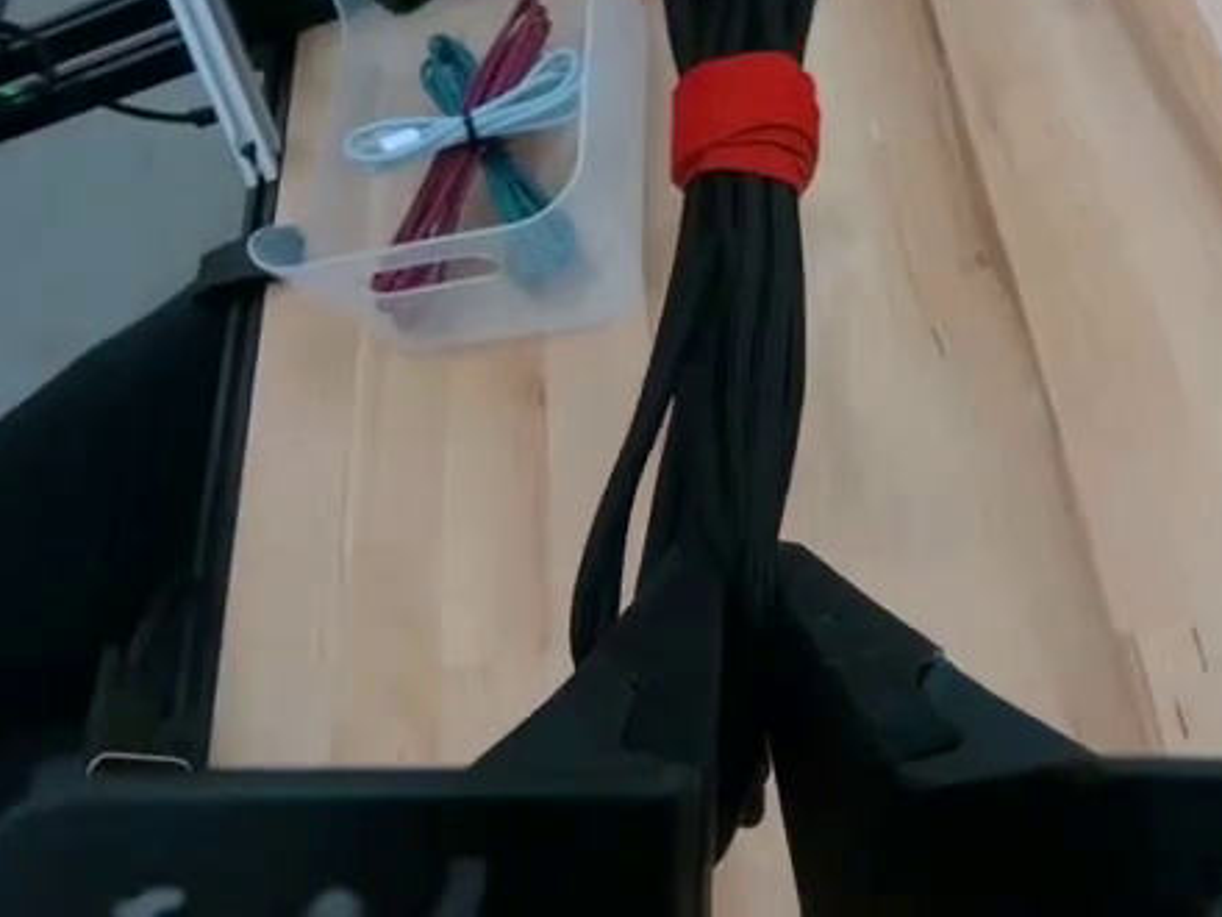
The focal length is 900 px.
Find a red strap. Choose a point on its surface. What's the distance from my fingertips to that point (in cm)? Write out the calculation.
Where the fingertips would meet: at (745, 576), depth: about 10.9 cm
Red strap: at (745, 120), depth: about 10.8 cm
Forward = object depth - fingertip depth = 10.8 - 10.9 = -0.1 cm
Right of the fingertips: about 0.0 cm
Down from the fingertips: about -5.5 cm
Total distance = sqrt(forward^2 + right^2 + down^2) = sqrt((-0.1)^2 + 0.0^2 + (-5.5)^2) = 5.5 cm
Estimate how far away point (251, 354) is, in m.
0.435
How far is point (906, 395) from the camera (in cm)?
32.2
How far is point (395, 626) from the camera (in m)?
0.351
